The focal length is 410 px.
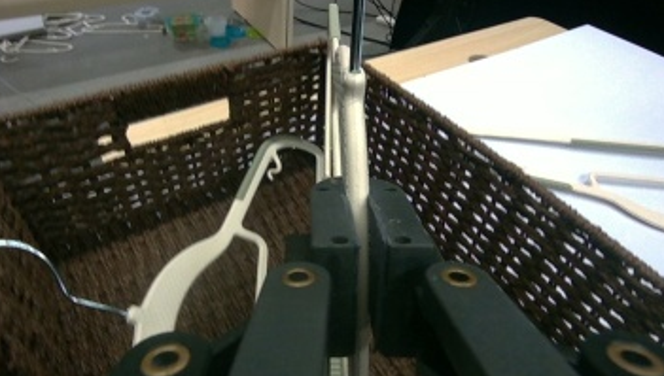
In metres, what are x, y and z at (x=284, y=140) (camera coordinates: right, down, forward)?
(-0.042, -0.042, 0.362)

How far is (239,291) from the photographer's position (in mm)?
293

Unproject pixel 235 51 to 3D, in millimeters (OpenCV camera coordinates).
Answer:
(-435, -613, 1827)

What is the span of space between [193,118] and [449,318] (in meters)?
0.42

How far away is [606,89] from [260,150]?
1.628ft

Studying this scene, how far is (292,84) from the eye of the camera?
33.9 centimetres

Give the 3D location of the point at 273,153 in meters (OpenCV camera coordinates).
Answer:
(-0.049, -0.029, 0.342)

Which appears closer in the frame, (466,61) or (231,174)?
(231,174)

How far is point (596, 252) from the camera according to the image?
0.680ft

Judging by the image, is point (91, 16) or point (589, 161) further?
point (91, 16)

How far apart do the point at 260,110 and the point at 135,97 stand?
0.325ft

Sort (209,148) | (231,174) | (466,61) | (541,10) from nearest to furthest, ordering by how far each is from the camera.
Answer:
(209,148)
(231,174)
(466,61)
(541,10)

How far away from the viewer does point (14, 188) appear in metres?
0.25

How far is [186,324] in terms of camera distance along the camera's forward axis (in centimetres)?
27.2

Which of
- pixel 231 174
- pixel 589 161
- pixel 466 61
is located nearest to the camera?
pixel 231 174

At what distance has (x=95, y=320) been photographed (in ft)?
0.88

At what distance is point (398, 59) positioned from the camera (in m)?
0.61

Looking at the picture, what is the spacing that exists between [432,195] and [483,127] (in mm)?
219

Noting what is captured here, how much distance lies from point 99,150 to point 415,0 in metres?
1.48

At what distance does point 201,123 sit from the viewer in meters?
0.43

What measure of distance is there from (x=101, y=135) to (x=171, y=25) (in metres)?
1.78

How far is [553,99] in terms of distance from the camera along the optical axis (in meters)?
0.53

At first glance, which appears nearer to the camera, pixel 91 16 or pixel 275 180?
pixel 275 180
